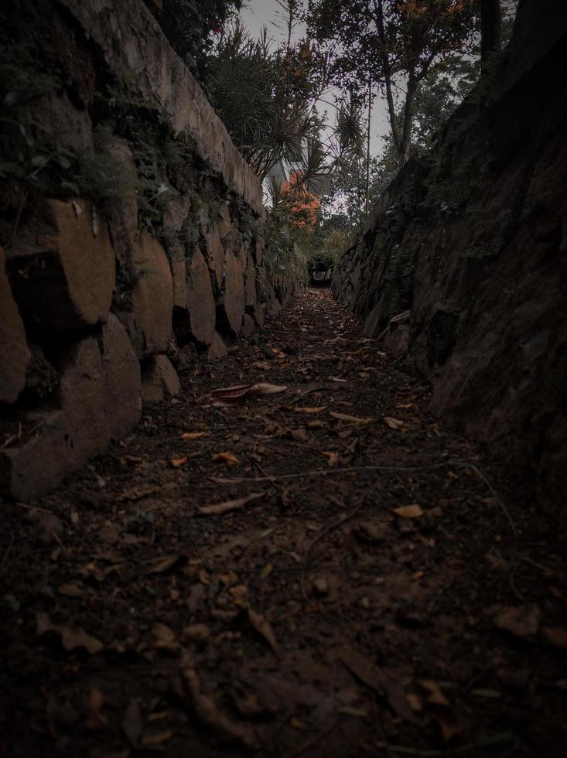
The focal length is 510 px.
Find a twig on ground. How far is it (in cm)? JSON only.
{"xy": [346, 470], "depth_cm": 79.8}
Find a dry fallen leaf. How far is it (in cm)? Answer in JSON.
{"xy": [246, 391], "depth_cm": 113.9}
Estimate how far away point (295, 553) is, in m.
0.638
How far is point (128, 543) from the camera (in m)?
0.655
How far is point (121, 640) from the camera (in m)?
0.532
